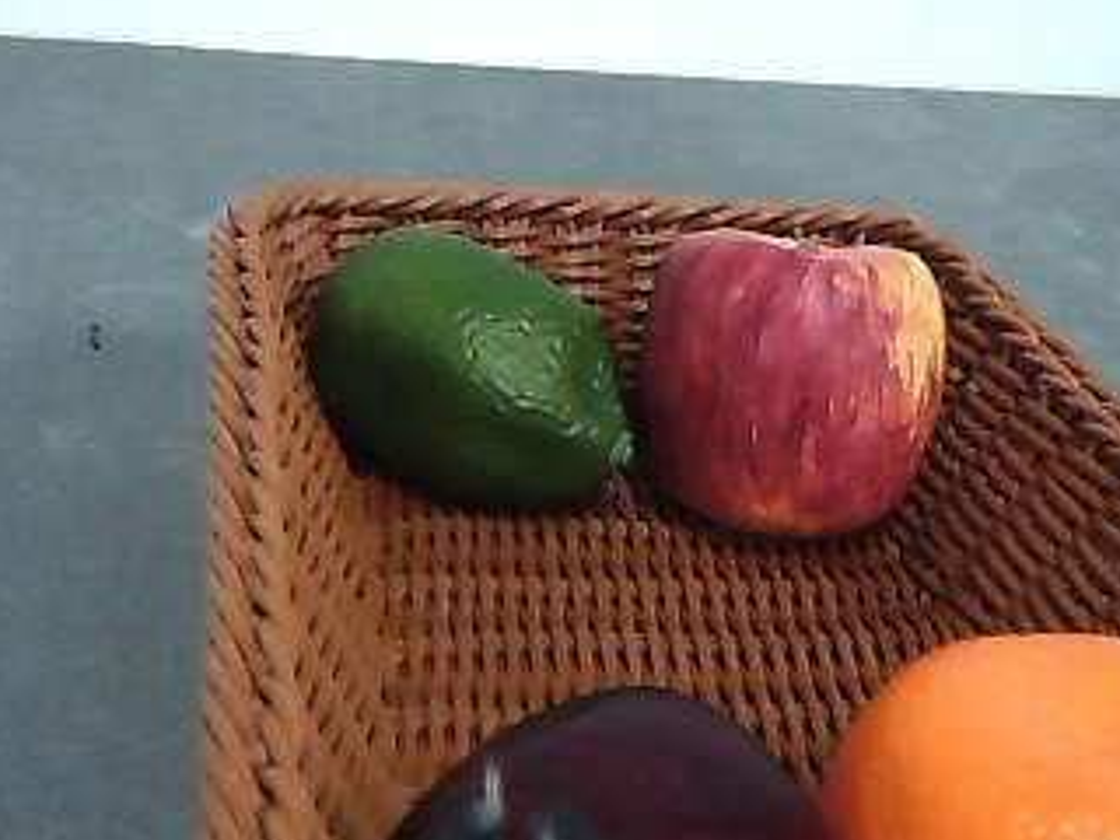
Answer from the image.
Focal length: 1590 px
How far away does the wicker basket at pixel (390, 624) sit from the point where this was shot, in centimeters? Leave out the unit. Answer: 33.5
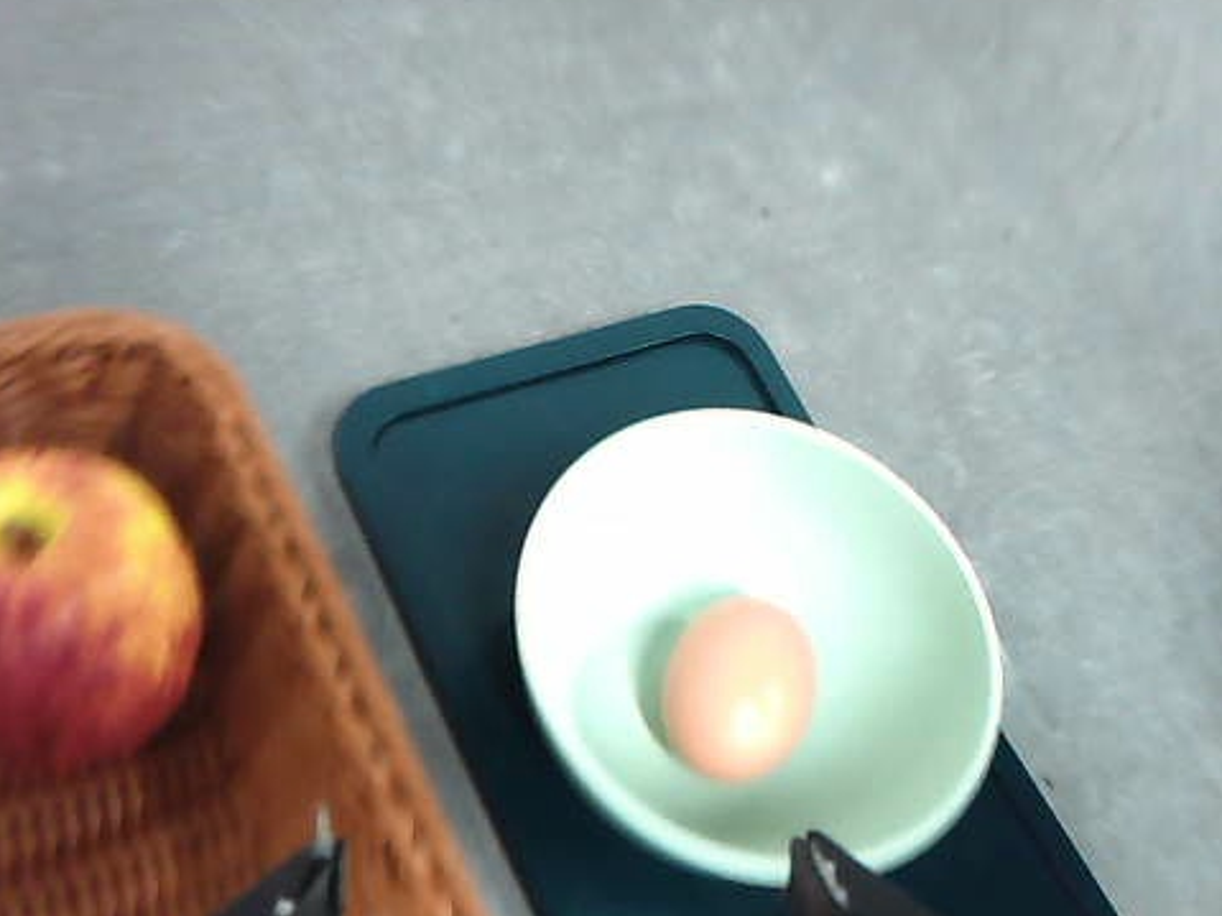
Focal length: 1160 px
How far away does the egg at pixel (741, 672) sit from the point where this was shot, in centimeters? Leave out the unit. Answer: 35.5
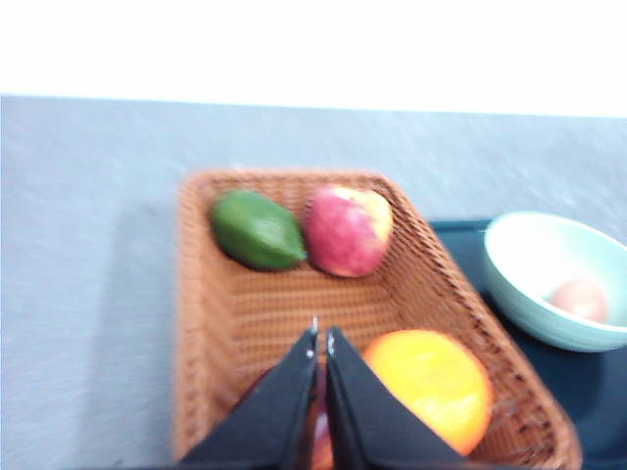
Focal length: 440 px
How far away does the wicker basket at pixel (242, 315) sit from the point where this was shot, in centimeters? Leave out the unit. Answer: 33.3
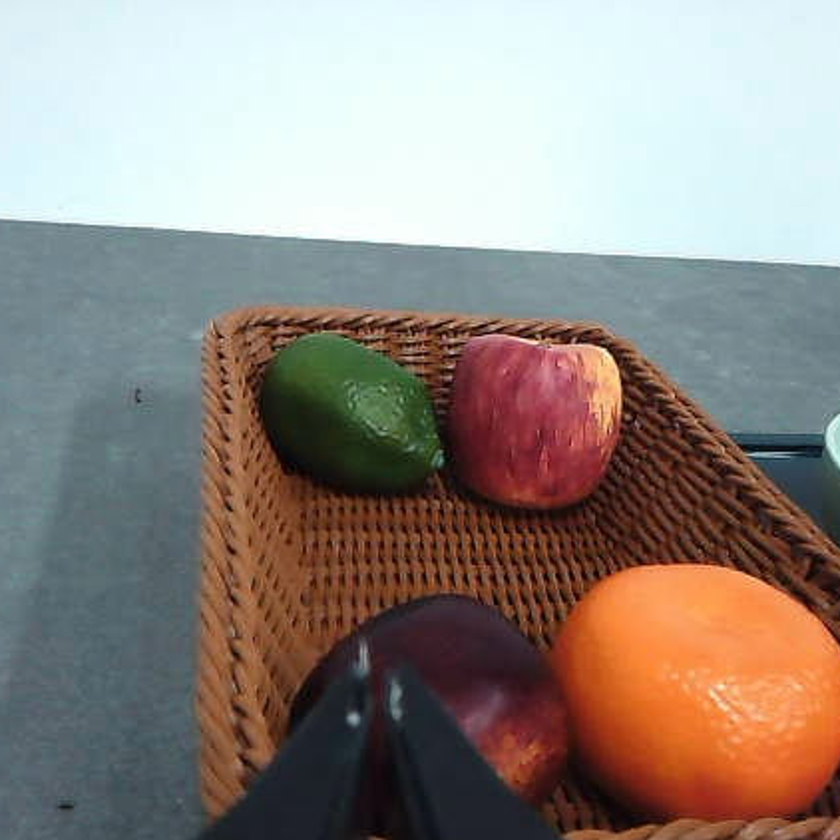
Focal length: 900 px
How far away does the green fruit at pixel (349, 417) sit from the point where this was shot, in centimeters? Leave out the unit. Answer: 34.9
